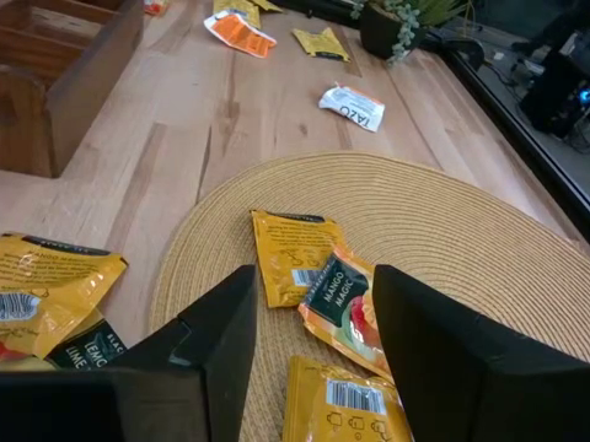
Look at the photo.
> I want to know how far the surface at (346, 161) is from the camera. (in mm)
352
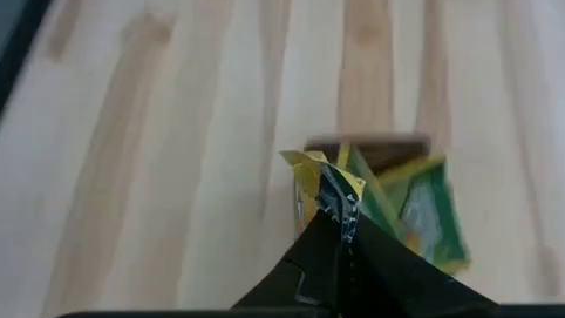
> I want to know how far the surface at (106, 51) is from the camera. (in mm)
304
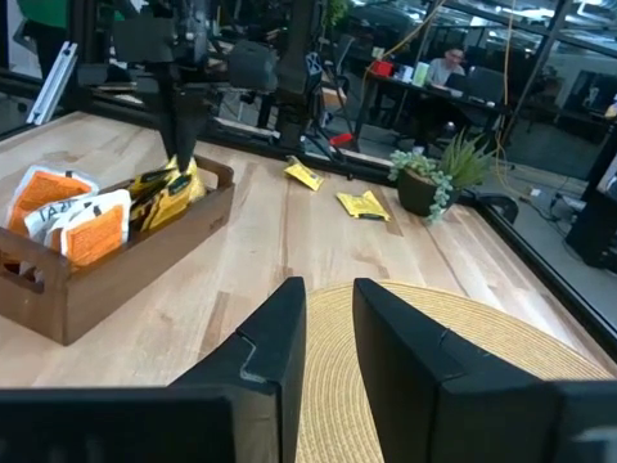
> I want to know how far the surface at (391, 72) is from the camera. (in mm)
3794
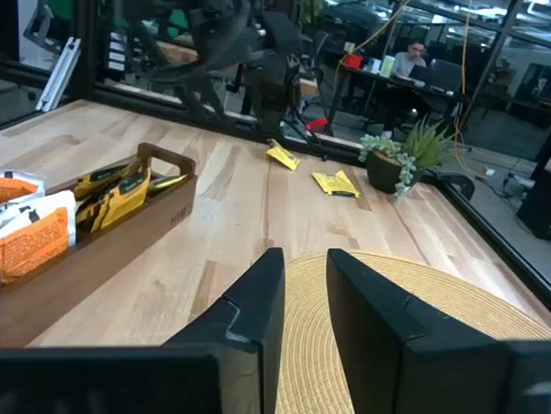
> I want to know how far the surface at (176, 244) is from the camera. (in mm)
377
